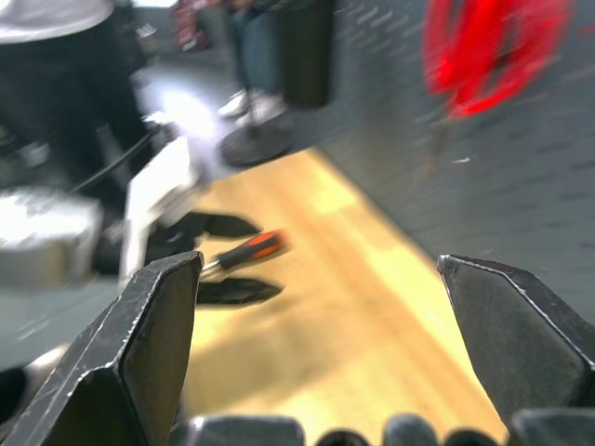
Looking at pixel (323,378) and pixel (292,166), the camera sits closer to pixel (323,378).
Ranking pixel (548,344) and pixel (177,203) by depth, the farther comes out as pixel (177,203).
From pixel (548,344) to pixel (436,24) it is 12in.
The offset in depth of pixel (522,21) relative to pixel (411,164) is -7in.
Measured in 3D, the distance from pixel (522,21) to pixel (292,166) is 14in.
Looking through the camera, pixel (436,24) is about 12in away.
